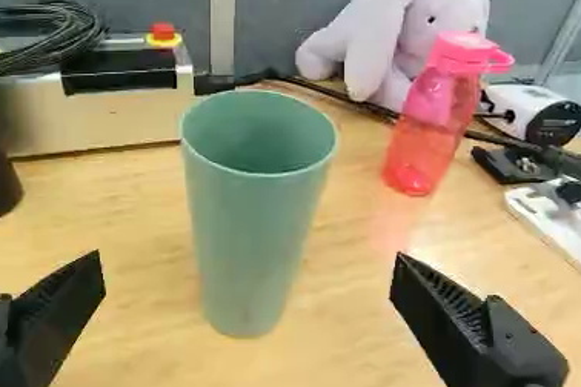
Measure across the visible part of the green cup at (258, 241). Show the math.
Actual span ≈ 17.7 cm
Edges: (258, 89), (258, 335)
Apparent span = 335 - 89 = 246 px
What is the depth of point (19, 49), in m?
0.36
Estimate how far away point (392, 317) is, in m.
0.30
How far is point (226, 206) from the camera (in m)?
0.19
